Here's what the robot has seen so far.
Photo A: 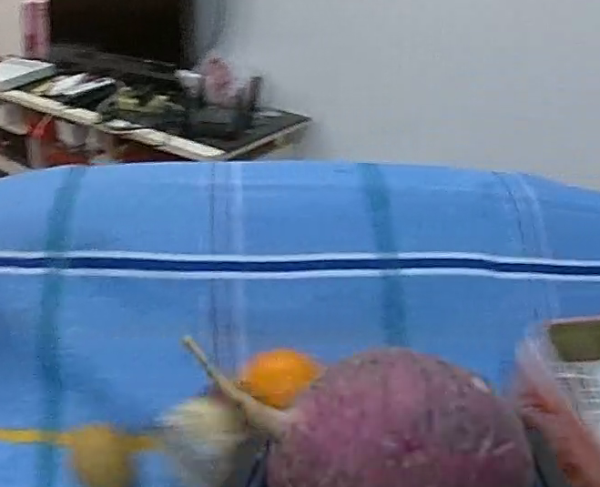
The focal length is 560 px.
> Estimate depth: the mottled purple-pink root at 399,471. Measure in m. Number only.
0.08
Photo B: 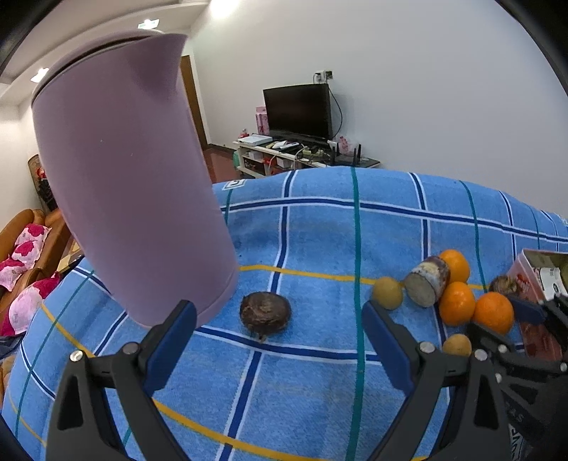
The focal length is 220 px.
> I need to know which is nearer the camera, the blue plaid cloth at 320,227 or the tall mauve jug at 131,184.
tall mauve jug
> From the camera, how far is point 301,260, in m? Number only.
0.22
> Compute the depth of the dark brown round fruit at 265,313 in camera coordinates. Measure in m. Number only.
0.15
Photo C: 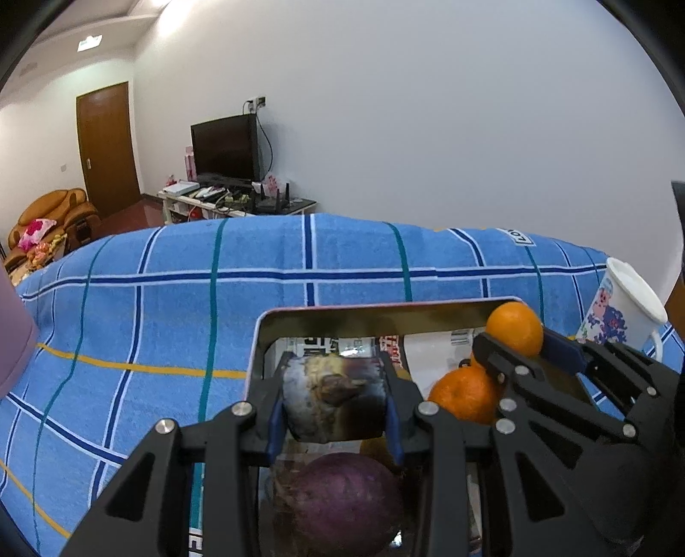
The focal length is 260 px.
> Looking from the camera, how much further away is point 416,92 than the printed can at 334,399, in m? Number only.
0.77
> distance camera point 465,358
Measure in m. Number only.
0.18
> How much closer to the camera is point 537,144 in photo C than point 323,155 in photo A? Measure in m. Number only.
0.91
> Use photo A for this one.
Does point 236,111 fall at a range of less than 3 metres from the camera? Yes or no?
yes
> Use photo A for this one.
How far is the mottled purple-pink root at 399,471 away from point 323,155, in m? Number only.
1.53
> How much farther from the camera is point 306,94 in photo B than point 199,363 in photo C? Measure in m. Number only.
1.19
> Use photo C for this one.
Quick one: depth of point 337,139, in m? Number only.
1.18
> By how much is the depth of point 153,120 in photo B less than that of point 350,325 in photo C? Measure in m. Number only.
0.08
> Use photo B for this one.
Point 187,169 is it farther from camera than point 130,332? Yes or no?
no
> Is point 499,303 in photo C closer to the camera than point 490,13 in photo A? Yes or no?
yes
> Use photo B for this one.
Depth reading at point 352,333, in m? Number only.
0.15
